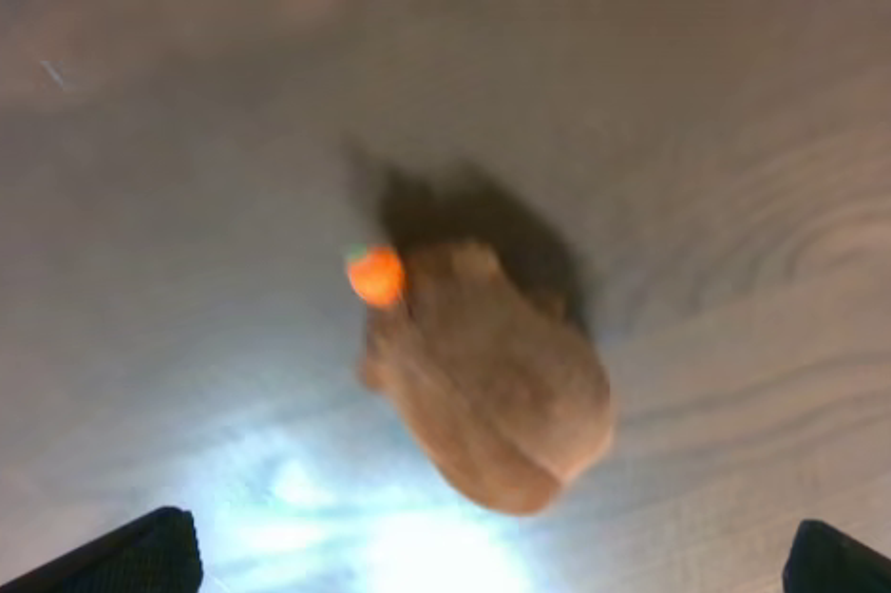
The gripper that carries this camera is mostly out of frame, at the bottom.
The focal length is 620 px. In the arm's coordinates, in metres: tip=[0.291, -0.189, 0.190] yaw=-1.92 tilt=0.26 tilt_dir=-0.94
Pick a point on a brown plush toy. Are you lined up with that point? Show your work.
Brown plush toy: at (481, 363)
Spot straight below the gripper: (432, 359)
Gap right in the image ≈ 0.017 m
Gap up in the image ≈ -0.001 m
Image right, in the arm's axes = (cos(yaw), sin(yaw)) = (cos(-1.92), sin(-1.92)) = (-0.342, -0.940)
Image up, in the arm's axes = (-sin(yaw), cos(yaw)) = (0.940, -0.342)
Move = gap right · image right + gap up · image up = 0.017 · (-0.342, -0.940) + (-0.001) · (0.940, -0.342) = (-0.007, -0.016) m
New position = tip + move = (0.291, -0.189) + (-0.007, -0.016) = (0.284, -0.205) m
Distance to move = √((-0.007)² + (-0.016)²) = 0.017 m
Lined up (within 0.02 m)? 0.017 < 0.02, so yes
